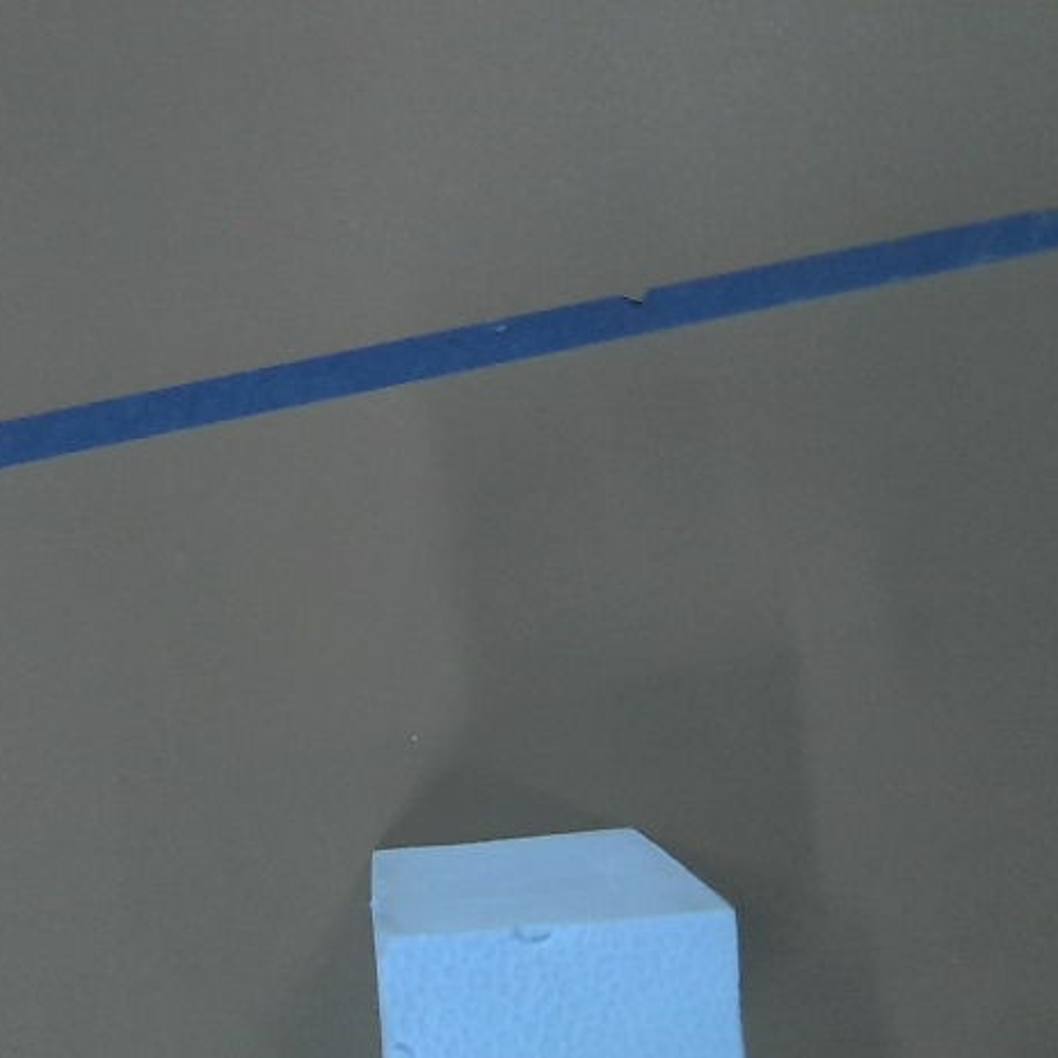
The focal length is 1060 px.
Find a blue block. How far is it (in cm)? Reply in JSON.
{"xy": [565, 965], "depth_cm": 16.1}
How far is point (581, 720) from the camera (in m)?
0.236
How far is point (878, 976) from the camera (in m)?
0.231
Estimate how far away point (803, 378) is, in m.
0.238
